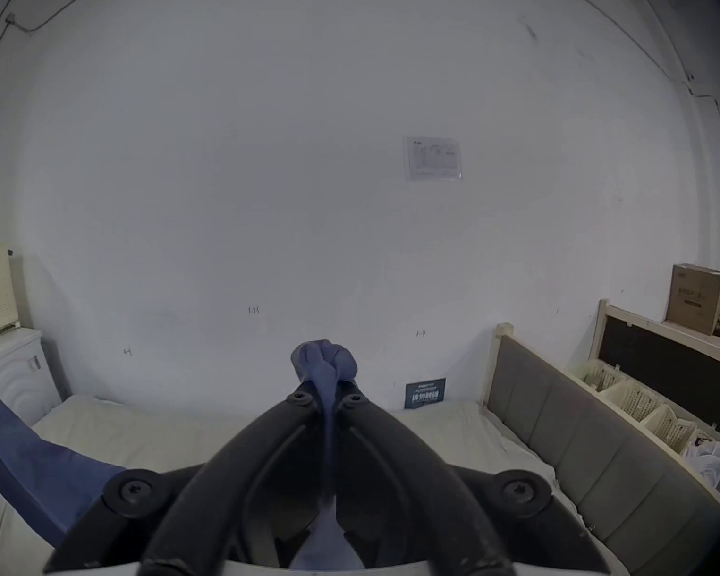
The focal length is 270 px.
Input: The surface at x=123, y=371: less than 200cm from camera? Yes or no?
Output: Yes.
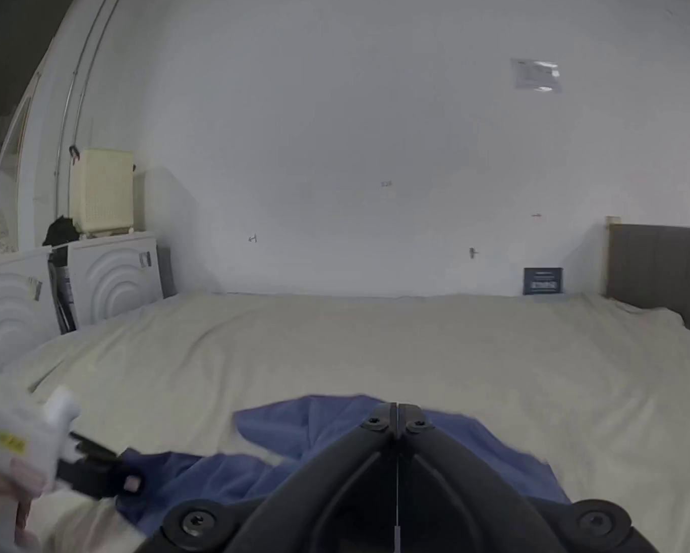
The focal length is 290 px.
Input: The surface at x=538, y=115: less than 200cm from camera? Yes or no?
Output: Yes.
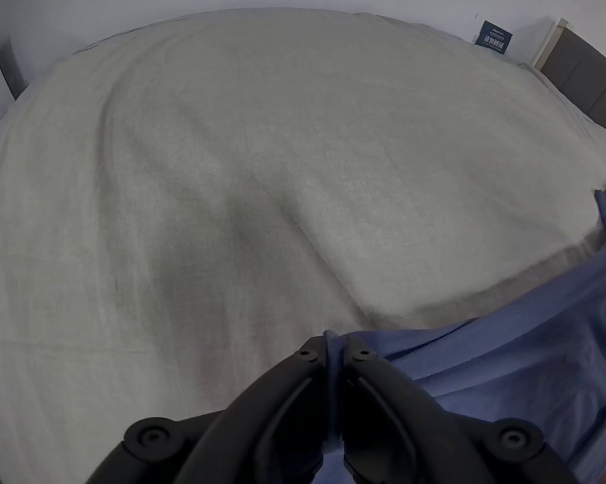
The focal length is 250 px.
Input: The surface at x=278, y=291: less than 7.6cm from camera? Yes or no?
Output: No.
